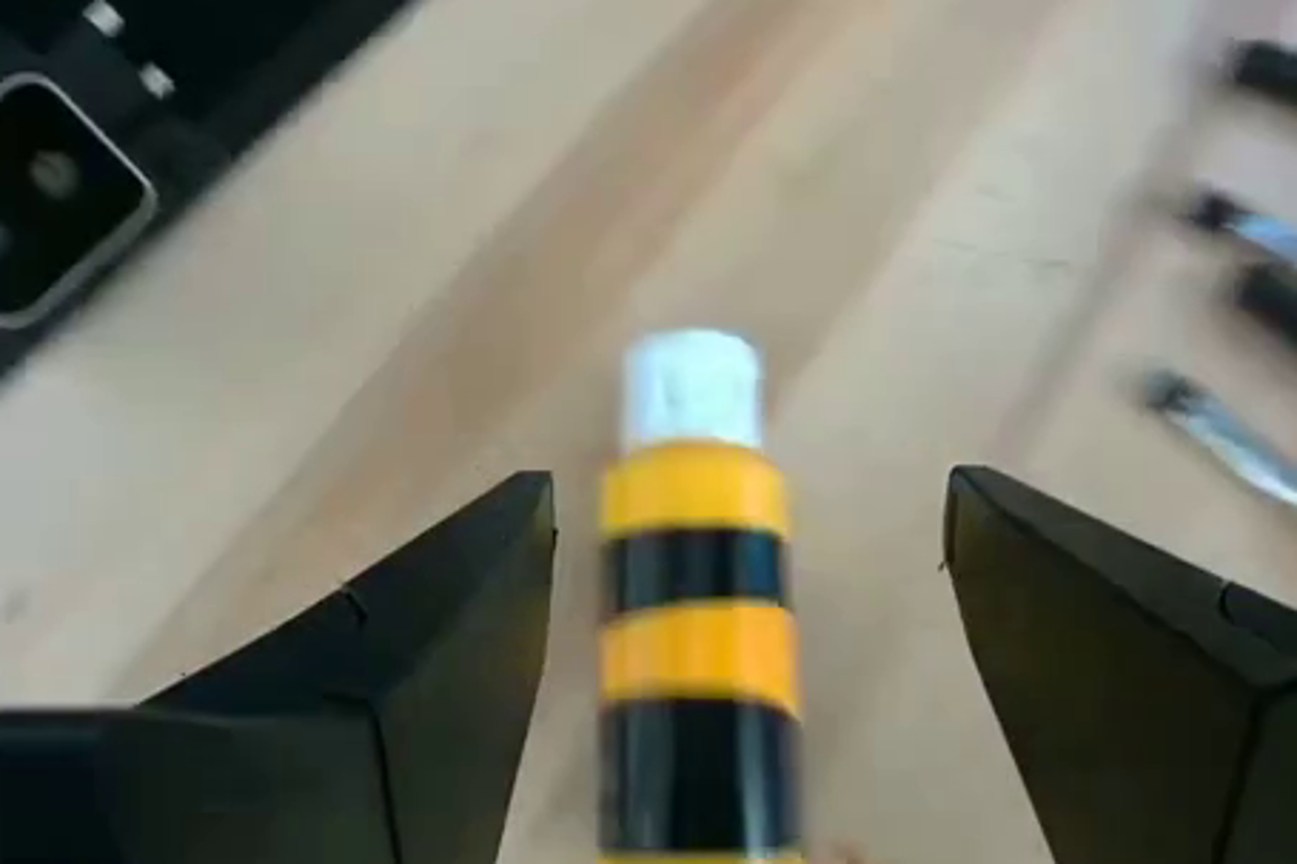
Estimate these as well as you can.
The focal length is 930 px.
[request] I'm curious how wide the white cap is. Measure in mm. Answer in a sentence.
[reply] The physical width of the white cap comes out to 24 mm.
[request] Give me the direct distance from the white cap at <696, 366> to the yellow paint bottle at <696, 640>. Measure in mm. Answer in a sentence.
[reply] The distance separating the white cap at <696, 366> and the yellow paint bottle at <696, 640> is roughly 48 mm.
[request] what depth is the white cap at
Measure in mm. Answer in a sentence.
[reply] The distance between the lens and the white cap is 168 mm.
